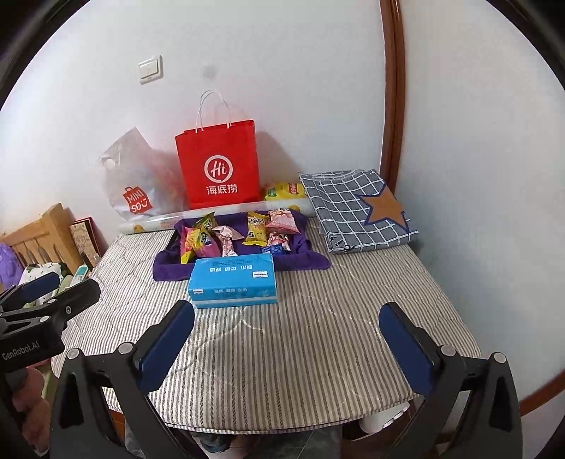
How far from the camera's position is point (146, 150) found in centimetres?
50.0

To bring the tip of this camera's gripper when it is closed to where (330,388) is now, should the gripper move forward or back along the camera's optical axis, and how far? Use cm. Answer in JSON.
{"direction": "forward", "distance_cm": 12.4}

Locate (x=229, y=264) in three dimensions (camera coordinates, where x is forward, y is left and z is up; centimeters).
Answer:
(38.4, 10.4, -4.5)

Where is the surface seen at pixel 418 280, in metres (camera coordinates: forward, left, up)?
(0.415, -0.294, -0.090)

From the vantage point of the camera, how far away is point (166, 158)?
62.6 cm

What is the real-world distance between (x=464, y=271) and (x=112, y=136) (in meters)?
1.179

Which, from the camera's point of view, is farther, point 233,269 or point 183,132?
point 183,132

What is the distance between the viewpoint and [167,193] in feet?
1.917

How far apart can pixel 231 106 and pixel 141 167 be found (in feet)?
1.069

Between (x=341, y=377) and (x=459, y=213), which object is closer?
(x=341, y=377)

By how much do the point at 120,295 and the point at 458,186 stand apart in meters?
0.861

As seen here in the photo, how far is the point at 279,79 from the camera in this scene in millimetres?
534

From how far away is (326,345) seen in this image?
312mm

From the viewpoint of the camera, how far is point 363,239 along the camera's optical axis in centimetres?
49.5

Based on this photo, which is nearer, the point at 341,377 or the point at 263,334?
the point at 341,377

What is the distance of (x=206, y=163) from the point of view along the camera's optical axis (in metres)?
0.559

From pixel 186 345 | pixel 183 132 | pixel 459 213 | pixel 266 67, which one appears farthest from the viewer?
pixel 183 132

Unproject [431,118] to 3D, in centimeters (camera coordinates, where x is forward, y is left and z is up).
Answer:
(44.5, -41.2, 34.6)

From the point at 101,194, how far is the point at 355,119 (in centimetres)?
101.6

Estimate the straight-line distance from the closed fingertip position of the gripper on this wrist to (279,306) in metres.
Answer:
0.266

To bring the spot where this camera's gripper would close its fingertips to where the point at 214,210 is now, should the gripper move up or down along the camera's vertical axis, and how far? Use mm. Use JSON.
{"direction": "up", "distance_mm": 119}

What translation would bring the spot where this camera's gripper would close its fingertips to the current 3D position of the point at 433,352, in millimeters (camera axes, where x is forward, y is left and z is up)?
(-67, -56, -7)

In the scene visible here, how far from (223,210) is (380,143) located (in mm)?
593

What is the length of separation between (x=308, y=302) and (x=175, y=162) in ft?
2.026

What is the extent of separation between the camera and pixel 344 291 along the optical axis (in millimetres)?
405

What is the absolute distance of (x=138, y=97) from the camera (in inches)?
18.86

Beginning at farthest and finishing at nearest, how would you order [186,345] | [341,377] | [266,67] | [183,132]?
[183,132], [266,67], [186,345], [341,377]
